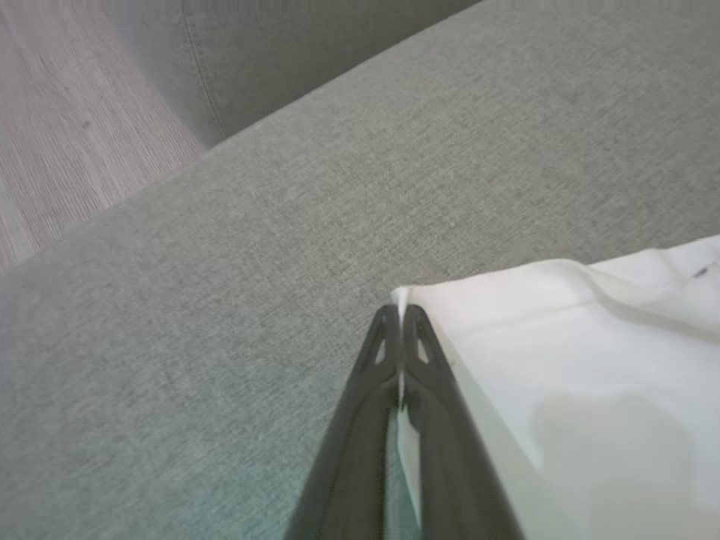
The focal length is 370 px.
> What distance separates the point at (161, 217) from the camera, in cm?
The point at (161, 217) sits about 13.3 cm away.
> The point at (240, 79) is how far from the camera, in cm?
Looks like 27.9 cm.
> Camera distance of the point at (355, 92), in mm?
144 mm.
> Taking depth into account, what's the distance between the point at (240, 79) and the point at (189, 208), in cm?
Roughly 18.9 cm in a straight line.
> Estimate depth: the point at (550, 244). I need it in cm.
Looks like 11.2 cm.
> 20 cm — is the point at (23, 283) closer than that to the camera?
yes
